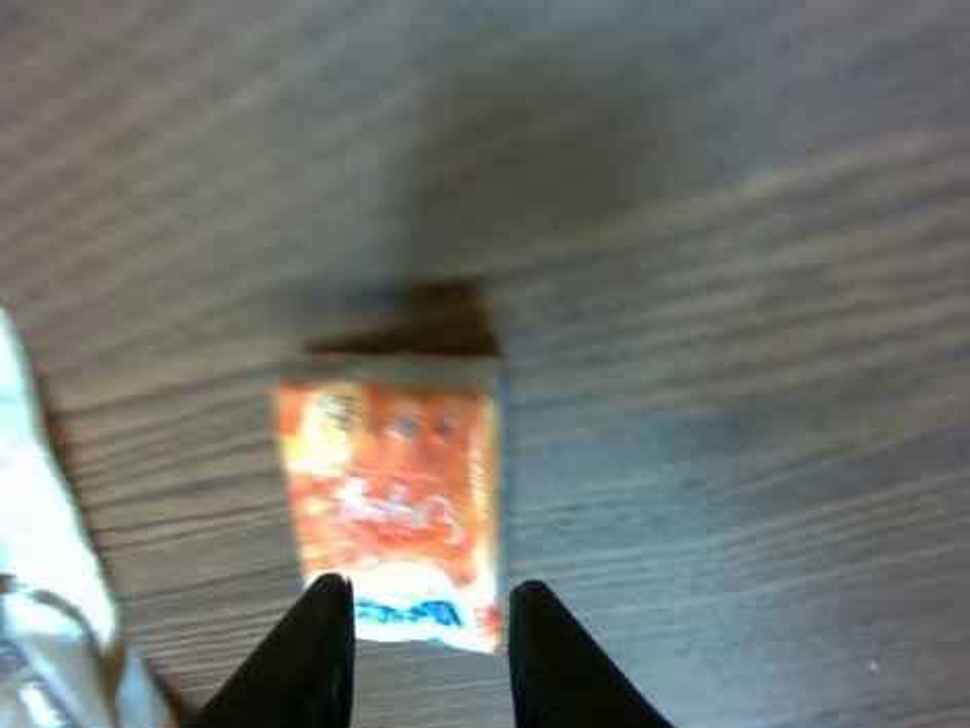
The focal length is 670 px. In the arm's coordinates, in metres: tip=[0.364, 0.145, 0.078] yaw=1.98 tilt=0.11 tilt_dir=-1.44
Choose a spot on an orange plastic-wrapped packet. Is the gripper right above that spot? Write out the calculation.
Orange plastic-wrapped packet: at (387, 422)
Going straight down, the gripper lands at: (465, 427)
Gap right in the picture ≈ -0.017 m
Gap up in the picture ≈ -0.001 m
Picture right, in the arm's axes = (cos(yaw), sin(yaw)) = (cos(1.98), sin(1.98)) = (-0.398, 0.917)
Picture up, in the arm's axes = (-sin(yaw), cos(yaw)) = (-0.917, -0.398)
Move = gap right * picture right + gap up * picture up = -0.017 * (-0.398, 0.917) + (-0.001) * (-0.917, -0.398) = (0.008, -0.015) m
Target = tip + move = (0.364, 0.145) + (0.008, -0.015) = (0.372, 0.130) m
Length of the move = sqrt(0.008^2 + (-0.015)^2) = 0.017 m
Lined up (within 0.02 m)? 0.017 < 0.02, so yes
